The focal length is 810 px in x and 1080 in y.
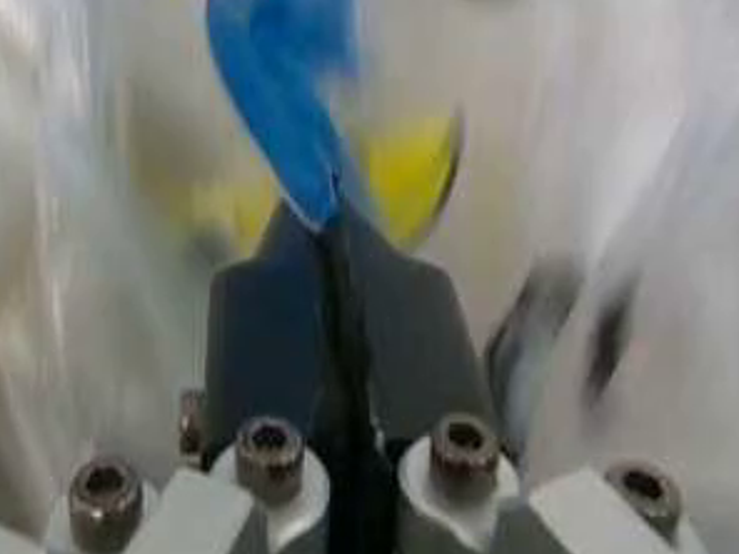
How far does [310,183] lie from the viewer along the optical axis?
13.5 cm

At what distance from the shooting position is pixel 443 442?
92mm

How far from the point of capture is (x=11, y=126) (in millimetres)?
173

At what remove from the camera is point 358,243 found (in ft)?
0.405

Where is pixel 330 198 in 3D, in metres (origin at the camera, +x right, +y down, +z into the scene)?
(-0.006, -0.010, 0.132)

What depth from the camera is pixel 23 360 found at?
0.184 metres

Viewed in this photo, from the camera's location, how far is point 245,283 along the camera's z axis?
0.116 meters

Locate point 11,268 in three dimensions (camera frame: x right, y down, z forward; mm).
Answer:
(-84, -1, 180)

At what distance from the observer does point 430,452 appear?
0.092m

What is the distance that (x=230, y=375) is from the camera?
0.101 metres

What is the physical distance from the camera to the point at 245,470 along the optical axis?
8.7cm
